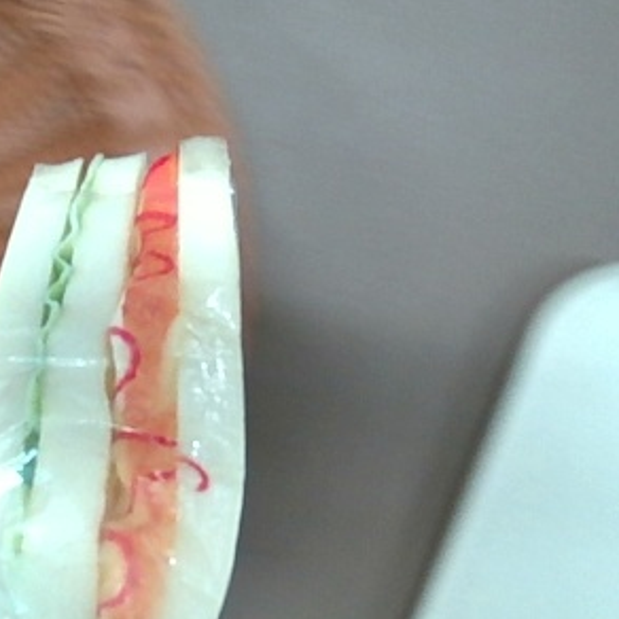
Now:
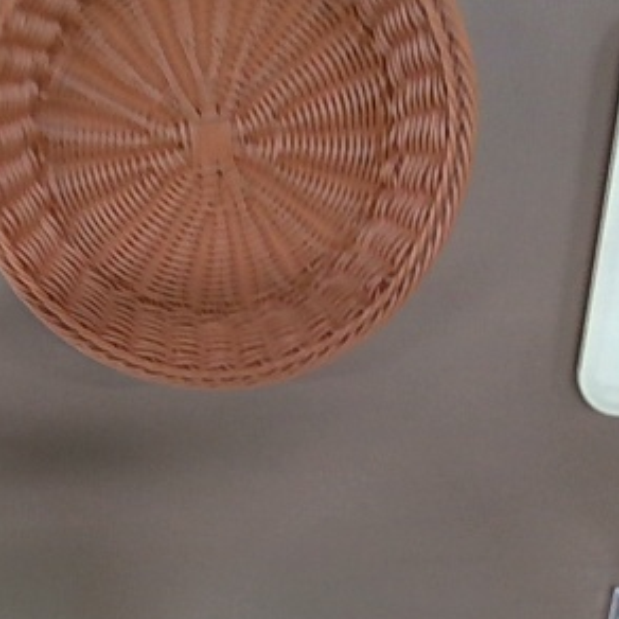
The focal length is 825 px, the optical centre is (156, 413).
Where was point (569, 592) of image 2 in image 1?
out of view
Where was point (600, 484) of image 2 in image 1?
out of view
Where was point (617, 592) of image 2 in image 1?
out of view
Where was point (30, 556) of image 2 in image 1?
out of view
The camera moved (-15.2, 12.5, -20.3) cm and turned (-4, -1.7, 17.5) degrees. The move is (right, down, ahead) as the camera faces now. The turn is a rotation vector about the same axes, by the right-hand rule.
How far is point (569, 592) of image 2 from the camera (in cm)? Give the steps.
In image 1: out of view, so can't triangulate
Estimated depth: about 63.9 cm
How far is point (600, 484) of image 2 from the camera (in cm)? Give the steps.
In image 1: out of view, so can't triangulate
Estimated depth: about 60.4 cm
